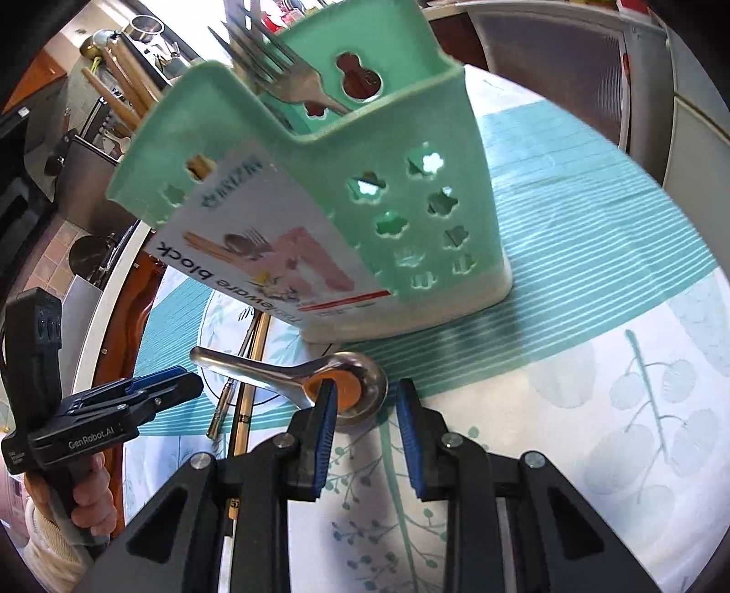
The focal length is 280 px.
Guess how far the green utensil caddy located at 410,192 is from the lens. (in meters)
~0.075 m

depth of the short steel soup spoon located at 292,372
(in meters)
~0.137 m

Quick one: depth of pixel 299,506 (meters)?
~0.125 m

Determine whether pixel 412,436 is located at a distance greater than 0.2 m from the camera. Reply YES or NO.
NO

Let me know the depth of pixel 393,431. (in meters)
~0.124 m

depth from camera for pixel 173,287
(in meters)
~0.380 m

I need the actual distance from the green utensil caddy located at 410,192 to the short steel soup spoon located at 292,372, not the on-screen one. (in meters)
~0.103 m

